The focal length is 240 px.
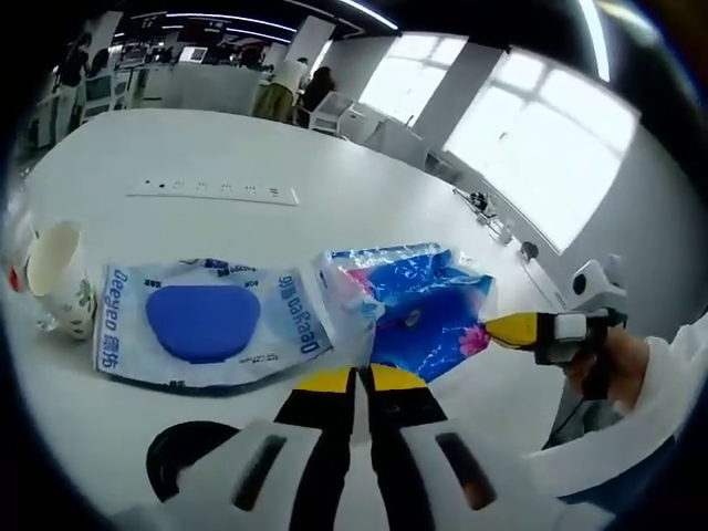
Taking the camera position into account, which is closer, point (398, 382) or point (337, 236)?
point (398, 382)

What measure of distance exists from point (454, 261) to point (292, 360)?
162 millimetres

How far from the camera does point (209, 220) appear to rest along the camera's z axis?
10.01 inches

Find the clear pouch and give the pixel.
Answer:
(210,326)

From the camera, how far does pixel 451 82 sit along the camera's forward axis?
211.6 centimetres

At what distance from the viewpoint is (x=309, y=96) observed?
2249mm

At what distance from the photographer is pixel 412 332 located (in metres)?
0.153

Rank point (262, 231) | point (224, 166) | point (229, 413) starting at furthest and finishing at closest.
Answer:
point (224, 166) > point (262, 231) > point (229, 413)

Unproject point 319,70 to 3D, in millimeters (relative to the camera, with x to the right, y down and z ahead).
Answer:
(-527, -2428, 2151)

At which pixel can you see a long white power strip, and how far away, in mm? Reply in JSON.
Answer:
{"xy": [216, 193], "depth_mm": 297}

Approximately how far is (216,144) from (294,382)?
1.709 feet

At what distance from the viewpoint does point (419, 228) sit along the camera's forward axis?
545mm

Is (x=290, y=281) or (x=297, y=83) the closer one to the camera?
(x=290, y=281)

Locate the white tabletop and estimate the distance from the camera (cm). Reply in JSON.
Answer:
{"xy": [332, 210], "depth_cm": 41.2}

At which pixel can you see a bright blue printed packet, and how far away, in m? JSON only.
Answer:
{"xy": [426, 315], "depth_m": 0.155}

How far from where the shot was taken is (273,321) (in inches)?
7.96

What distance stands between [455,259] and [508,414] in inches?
10.51

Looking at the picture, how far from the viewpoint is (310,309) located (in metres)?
0.209

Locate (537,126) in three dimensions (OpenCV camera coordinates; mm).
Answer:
(1751, -1362, 1515)

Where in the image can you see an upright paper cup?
(58, 277)

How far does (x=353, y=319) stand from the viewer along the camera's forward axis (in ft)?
0.429

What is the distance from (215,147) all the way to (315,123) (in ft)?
8.204
